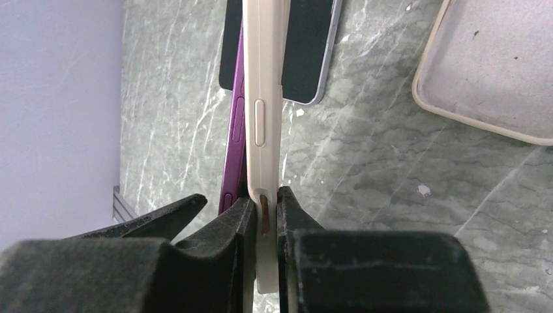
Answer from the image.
Which is farther away in this picture, the cream case @ <264, 78> or the spot at pixel <42, 236>?
Answer: Farther: the spot at pixel <42, 236>
Which is farther away in this picture, the spot at pixel <422, 54> or the spot at pixel <194, 185>?
Answer: Farther: the spot at pixel <194, 185>
Which is farther away in this picture, the spot at pixel <387, 250> or the spot at pixel <493, 278>?
Answer: Farther: the spot at pixel <493, 278>
Which is farther away in this picture, the spot at pixel <518, 138> or the spot at pixel <435, 263>?
Answer: Farther: the spot at pixel <518, 138>
